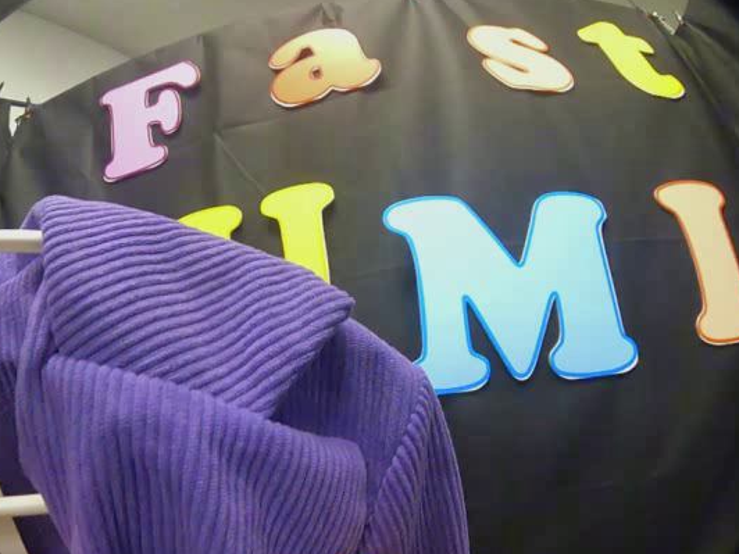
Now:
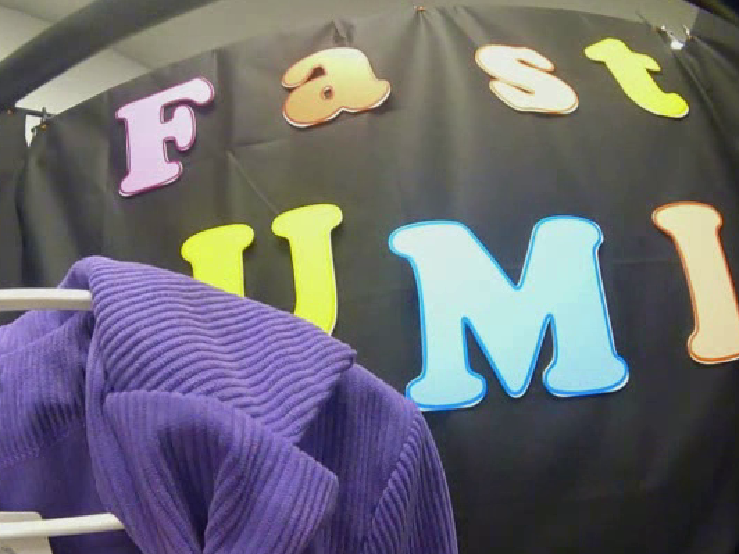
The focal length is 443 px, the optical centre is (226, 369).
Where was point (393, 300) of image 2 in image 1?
[390, 279]
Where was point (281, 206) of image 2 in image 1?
[270, 186]
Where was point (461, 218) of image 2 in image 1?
[459, 194]
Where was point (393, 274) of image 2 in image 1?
[389, 252]
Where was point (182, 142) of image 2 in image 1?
[168, 125]
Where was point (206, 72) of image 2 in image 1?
[192, 56]
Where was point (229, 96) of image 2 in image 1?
[215, 78]
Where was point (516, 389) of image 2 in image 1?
[521, 371]
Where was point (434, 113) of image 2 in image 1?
[426, 91]
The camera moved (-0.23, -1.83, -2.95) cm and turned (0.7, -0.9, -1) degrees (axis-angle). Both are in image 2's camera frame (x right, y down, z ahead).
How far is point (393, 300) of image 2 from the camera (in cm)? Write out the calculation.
Same point in image 1: (390, 279)
Lens distortion: too large to triangulate
Depth ≈ 65.3 cm
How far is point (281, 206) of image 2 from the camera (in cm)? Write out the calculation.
Same point in image 1: (270, 186)
Lens distortion: too large to triangulate
Depth ≈ 76.3 cm
